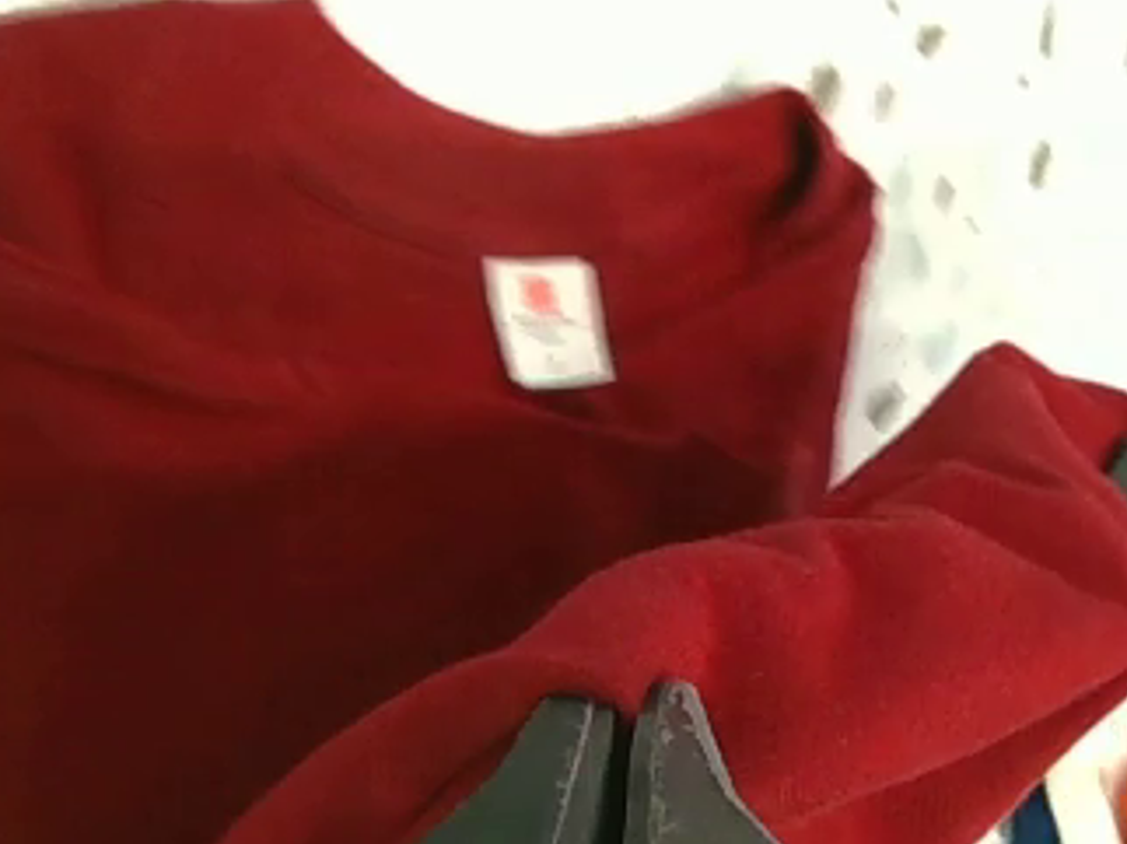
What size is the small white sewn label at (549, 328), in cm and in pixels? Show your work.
Actual size ≈ 2.7 cm
Endpoints: (538, 259), (559, 387)
Size in the image = √((559 - 538)² + (387 - 259)²) = 130 px
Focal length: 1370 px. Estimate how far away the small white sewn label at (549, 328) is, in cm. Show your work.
Distance from the camera = focal length · actual size / size in the image = 1370 · 2.7 / 130 = 28.5 cm
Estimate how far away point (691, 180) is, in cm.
30.7
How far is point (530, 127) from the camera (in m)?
0.27
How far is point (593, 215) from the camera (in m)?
0.29
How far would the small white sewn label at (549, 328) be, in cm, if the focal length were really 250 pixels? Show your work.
Distance from the camera = focal length · actual size / size in the image = 250 · 2.7 / 130 = 5.2 cm
